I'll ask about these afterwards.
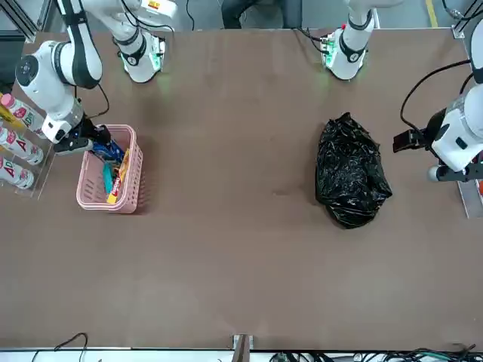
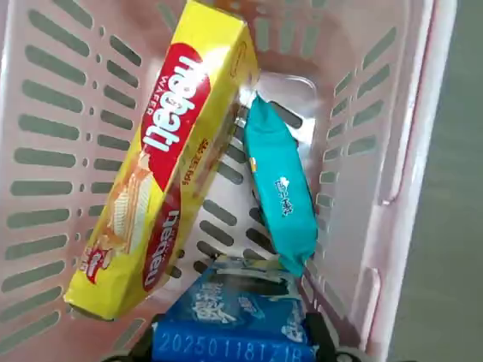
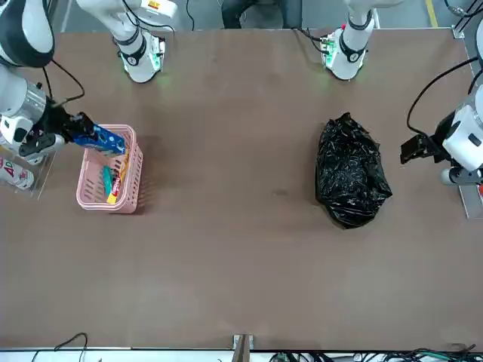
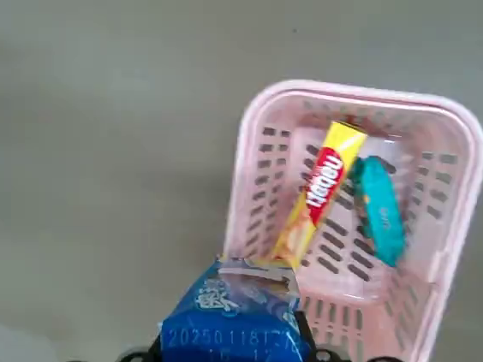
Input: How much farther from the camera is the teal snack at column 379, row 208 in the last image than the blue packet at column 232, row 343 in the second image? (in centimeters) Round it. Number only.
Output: 27
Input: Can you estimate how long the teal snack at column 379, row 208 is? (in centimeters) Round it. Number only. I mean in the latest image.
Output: 13
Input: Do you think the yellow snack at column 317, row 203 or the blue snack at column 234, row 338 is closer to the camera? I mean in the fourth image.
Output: blue snack
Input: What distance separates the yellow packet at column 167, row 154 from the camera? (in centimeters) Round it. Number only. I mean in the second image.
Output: 19
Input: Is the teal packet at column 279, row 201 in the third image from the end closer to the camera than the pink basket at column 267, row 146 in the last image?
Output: yes
